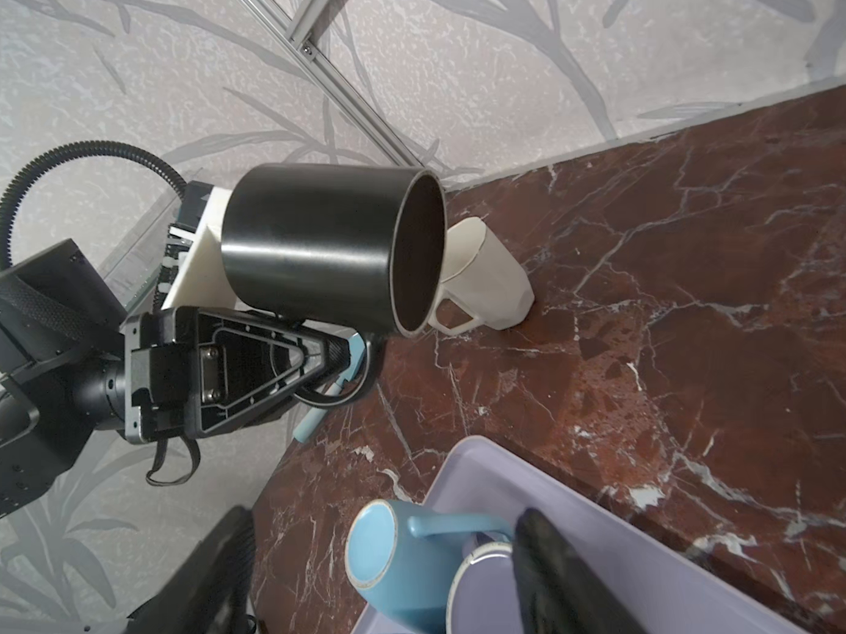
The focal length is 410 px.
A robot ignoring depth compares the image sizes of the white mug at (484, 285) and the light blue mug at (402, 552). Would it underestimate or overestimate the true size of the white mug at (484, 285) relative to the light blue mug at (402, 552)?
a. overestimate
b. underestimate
b
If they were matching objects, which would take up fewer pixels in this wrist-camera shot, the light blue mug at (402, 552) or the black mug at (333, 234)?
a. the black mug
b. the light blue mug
b
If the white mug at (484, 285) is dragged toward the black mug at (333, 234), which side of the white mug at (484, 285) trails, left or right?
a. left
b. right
b
